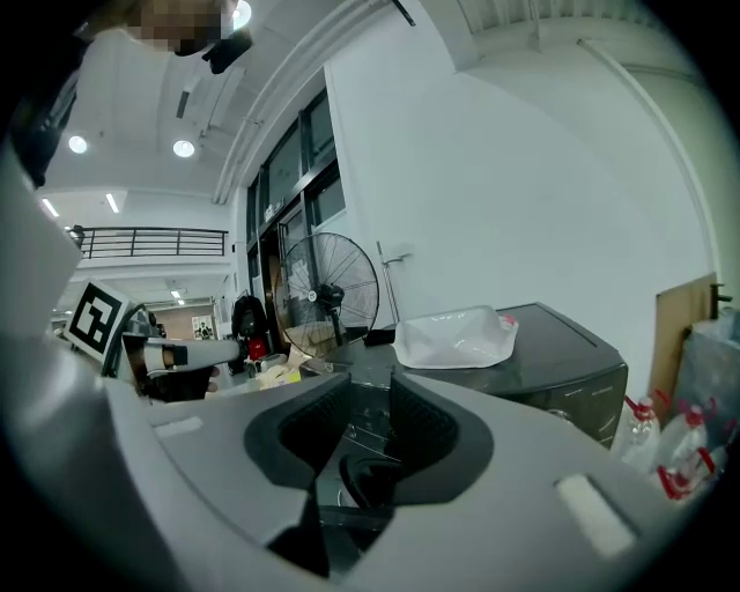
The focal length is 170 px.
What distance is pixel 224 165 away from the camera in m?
2.936

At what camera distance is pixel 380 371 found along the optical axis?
0.280m

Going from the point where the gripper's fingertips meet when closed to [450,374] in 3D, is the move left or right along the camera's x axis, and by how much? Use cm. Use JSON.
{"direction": "right", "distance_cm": 11.7}

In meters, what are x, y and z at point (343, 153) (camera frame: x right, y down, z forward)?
(-0.216, -1.161, 1.257)

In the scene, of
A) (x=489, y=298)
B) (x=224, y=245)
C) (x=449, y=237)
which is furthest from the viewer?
(x=224, y=245)

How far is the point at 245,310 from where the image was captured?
2.609 m

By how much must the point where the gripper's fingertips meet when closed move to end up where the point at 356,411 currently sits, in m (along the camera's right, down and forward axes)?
(-0.014, 0.152, 0.153)

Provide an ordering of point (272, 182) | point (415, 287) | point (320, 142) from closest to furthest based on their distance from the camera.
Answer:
point (415, 287) < point (320, 142) < point (272, 182)

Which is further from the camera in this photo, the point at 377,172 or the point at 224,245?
the point at 224,245

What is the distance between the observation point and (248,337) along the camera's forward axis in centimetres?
255.9

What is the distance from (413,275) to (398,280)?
0.102m

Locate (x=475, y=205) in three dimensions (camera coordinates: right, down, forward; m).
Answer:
(0.529, -0.420, 0.742)

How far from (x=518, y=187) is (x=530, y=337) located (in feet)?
2.608

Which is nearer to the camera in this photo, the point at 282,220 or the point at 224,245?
the point at 282,220

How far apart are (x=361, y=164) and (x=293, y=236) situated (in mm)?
1638

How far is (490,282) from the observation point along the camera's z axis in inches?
28.90

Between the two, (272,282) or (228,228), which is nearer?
(272,282)

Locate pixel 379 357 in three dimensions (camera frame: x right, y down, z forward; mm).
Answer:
(22, 146, 359)

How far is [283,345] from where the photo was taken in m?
2.923

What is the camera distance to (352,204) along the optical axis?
1.234 meters

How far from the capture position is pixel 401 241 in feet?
3.328

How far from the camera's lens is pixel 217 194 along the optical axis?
3.773 meters

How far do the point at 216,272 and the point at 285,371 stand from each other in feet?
15.364

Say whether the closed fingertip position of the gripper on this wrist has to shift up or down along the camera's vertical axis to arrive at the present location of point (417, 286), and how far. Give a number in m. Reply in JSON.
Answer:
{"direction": "up", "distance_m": 0.073}

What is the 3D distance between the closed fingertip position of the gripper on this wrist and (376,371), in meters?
0.200

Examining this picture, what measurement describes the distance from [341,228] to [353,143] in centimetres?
81.3

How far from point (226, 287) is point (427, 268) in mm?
5993
